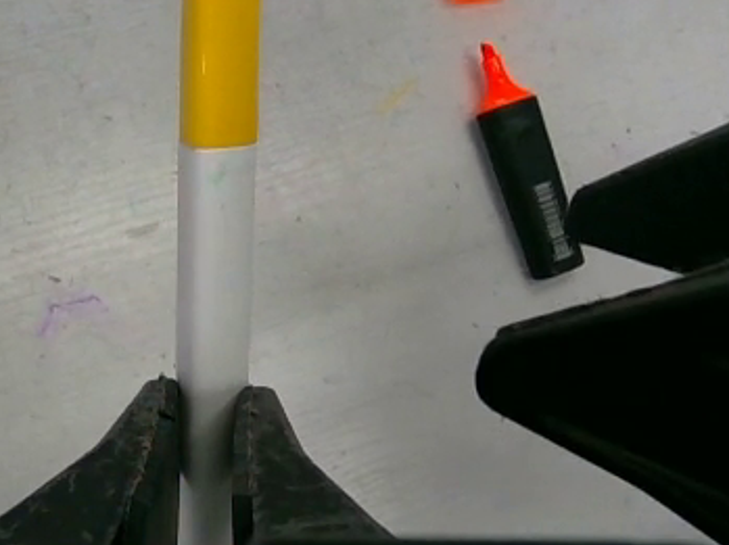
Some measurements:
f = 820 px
Estimate the camera's range to the spot at (546, 278). Answer in inches. Format: JSON
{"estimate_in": 14.0}
Estimate the camera's range to the pen at (214, 282). Answer in inches. Format: JSON
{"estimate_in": 5.1}
Estimate the camera's range to the black marker at (529, 163). Answer in inches. Format: JSON
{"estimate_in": 13.8}
Estimate the camera's range to the spot at (314, 95). Answer in inches. Format: JSON
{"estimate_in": 13.2}
Estimate the camera's range to the spot at (191, 63). Answer in inches. Format: JSON
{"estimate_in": 4.8}
Estimate the camera's range to the spot at (109, 295). Answer in inches. Format: JSON
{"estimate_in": 11.7}
I need to know which is nearer the camera, the spot at (383, 372) or the spot at (700, 143). Format: JSON
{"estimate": "spot at (700, 143)"}
If I drew a straight line from the black marker at (529, 163) to the spot at (383, 372), how long would it be (inches)? Format: JSON
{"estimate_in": 4.1}
